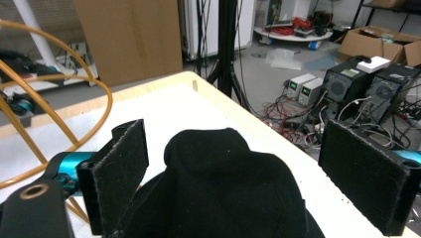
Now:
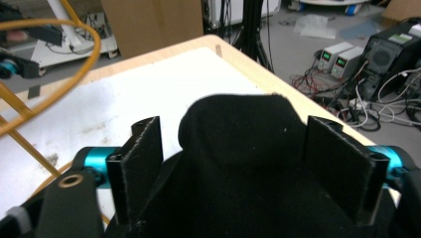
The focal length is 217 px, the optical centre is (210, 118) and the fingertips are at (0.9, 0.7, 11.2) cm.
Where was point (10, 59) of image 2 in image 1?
[25, 99]
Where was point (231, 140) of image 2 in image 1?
[196, 158]
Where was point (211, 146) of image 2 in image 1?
[184, 162]
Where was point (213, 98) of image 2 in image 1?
[186, 132]
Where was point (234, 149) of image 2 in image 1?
[198, 163]
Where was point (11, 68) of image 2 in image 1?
[26, 107]
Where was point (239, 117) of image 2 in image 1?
[202, 144]
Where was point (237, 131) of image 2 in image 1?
[200, 152]
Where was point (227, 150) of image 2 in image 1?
[194, 164]
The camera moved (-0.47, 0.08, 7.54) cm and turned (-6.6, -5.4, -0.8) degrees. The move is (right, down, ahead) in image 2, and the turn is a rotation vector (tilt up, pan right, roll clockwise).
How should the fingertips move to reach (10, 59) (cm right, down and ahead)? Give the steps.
Same point in image 1: (25, 99)
Lens distortion: small
With the camera's turn undone = (25, 99) rotated by (6.6, 5.4, 0.8) degrees = (56, 73)
Shift in x = 56 - 10 = 46 px
Pixels from centre = 56 - 210 = -154 px
Depth = (focal length * move right - pixels from centre * move ahead) / shift = (217 * (-0.47) - (-154) * 7.54) / 46 = (-101.99 - (-1161.16)) / 46 = 1059.17 / 46 = 23.0 cm
Right of the camera ~ -21.4 cm
Down from the camera ~ -6.4 cm
From the fingertips = (right, down, depth) - fingertips = (-21.4, -6.4, 23.0) - (0.9, 0.7, 11.2) = (-22.3, -7.1, 11.8) cm
Between the fingers? no
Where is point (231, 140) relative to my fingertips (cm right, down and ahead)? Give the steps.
Same point in image 1: (196, 158)
Lens distortion: small
With the camera's turn undone = (196, 158) rotated by (6.6, 5.4, 0.8) degrees = (216, 132)
Shift in x = 216 - 231 = -15 px
Pixels from centre = 216 - 210 = 6 px
Depth = (focal length * move right - pixels from centre * move ahead) / shift = (217 * (-0.47) - 6 * 7.54) / (-15) = (-101.99 - 45.24) / (-15) = -147.23 / (-15) = 9.8 cm
Right of the camera = (x - centre x) * depth / focal length = (231 - 210) * 9.8 / 217 = 0.9 cm
Down from the camera = (y - centre y) * depth / focal length = (140 - 118) * 9.8 / 217 = 1.0 cm
From the fingertips = (right, down, depth) - fingertips = (0.9, 1.0, 9.8) - (0.9, 0.7, 11.2) = (0.0, 0.3, -1.4) cm
Between the fingers? yes
